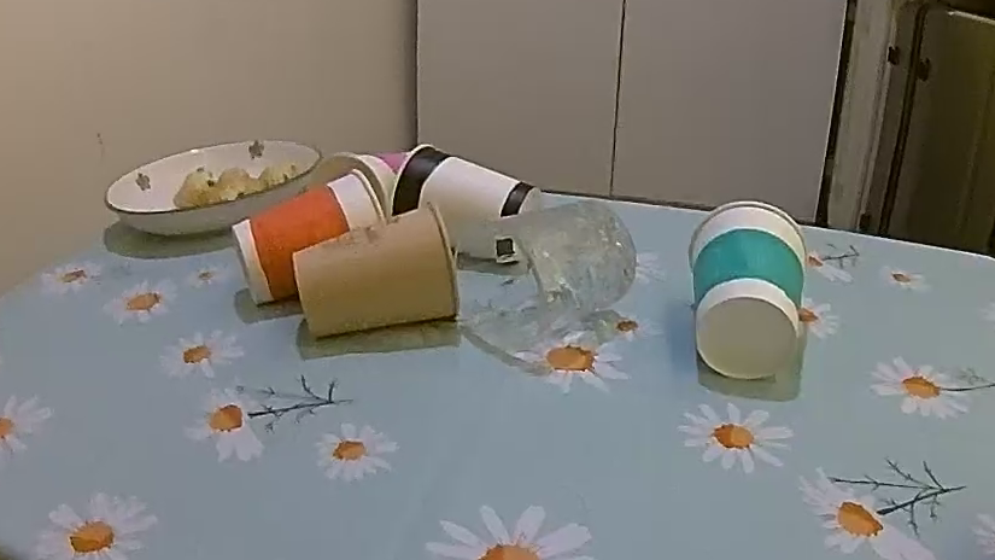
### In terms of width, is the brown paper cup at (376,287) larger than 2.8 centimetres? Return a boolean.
true

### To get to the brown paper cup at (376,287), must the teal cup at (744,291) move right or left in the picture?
left

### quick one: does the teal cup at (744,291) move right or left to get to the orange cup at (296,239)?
left

